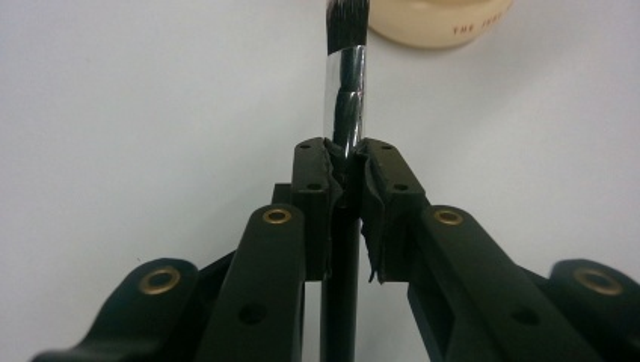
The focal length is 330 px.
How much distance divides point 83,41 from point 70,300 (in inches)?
5.86

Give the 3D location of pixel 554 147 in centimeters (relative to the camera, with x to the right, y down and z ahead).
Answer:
(12.7, -1.9, 17.6)

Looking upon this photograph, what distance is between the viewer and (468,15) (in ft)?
0.556

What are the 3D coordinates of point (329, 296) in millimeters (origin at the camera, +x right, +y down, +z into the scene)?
(3, 36, 102)

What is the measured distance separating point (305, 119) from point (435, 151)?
0.233 ft

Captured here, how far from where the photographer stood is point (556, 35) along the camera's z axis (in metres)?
0.206

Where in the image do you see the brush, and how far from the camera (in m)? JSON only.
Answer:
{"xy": [347, 74], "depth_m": 0.099}

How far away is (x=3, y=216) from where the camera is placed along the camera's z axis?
153 millimetres

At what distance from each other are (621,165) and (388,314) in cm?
15.0

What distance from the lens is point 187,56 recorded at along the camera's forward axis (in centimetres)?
19.1

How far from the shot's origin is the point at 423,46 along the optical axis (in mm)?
188

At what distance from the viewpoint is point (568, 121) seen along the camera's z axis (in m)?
0.182

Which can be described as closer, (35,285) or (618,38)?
(35,285)

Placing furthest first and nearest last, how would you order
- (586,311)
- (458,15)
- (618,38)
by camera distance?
(618,38), (458,15), (586,311)

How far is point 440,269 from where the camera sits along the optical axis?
6.5 cm

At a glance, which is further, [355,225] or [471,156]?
[471,156]

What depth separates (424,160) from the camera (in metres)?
0.171

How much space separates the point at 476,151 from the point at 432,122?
27mm

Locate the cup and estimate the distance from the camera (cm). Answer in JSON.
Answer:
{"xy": [444, 18], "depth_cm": 17.0}
